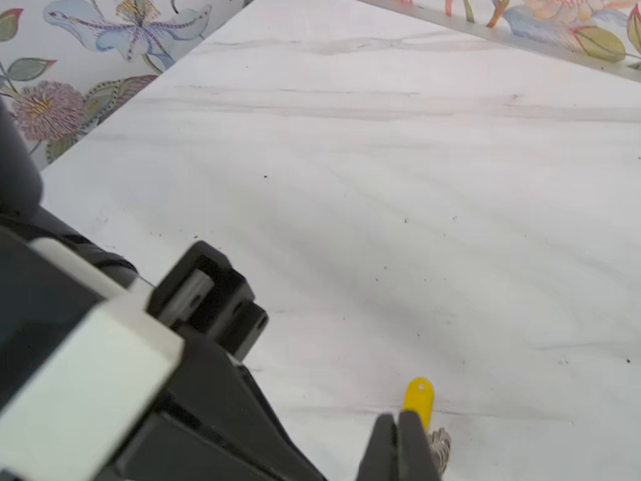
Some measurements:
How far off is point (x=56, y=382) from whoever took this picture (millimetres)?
96

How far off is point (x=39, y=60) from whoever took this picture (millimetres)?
646

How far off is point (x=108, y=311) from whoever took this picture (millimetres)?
100

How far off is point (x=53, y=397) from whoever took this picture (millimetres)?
96

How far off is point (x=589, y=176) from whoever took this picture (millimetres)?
378

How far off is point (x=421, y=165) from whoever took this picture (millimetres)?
453

